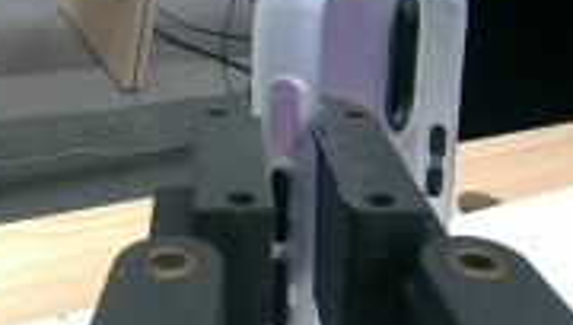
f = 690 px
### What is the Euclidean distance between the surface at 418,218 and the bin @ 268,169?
Not in frame.

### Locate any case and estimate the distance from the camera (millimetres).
361,49, 131 millimeters

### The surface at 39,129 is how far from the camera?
1634 millimeters.

